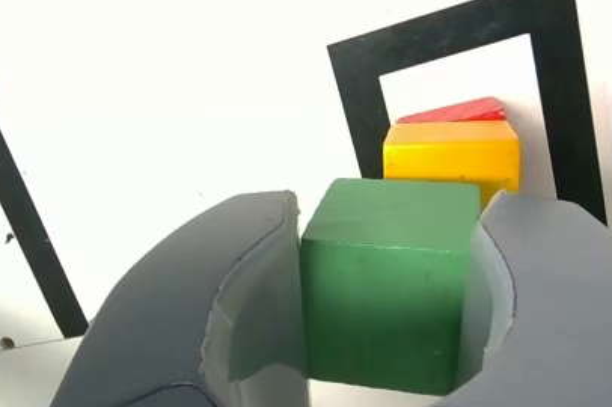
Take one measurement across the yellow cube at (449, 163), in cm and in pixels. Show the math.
True size ~ 3.9 cm
Edges: (385, 163), (519, 163)
Apparent size = 519 - 385 = 134 px
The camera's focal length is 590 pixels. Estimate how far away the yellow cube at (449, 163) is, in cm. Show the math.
Depth = focal length * true size / apparent size = 590 * 3.9 / 134 = 17.2 cm
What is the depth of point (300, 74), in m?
0.255
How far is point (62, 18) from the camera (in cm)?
26.8
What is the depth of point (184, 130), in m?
0.275
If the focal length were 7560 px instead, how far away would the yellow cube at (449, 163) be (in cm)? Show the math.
Depth = focal length * true size / apparent size = 7560 * 3.9 / 134 = 220.0 cm
